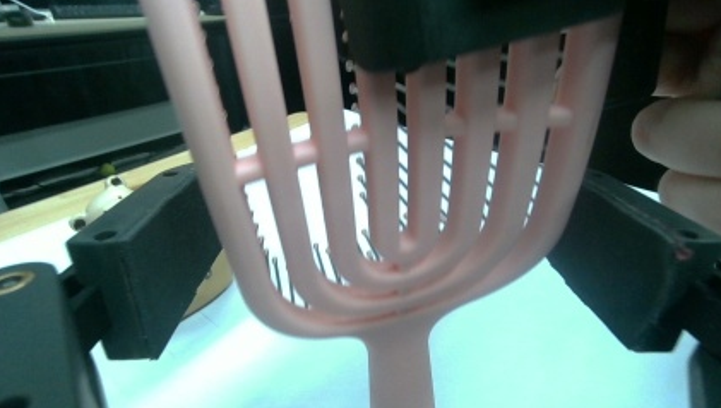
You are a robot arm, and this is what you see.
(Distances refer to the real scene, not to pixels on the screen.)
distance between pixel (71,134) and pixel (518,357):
175.4 cm
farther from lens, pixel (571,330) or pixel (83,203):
Pixel (83,203)
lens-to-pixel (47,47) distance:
84.9 cm
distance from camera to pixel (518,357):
23.7 cm
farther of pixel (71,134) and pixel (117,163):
Pixel (117,163)
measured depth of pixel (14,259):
30.5 cm
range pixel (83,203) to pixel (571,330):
48.6 cm
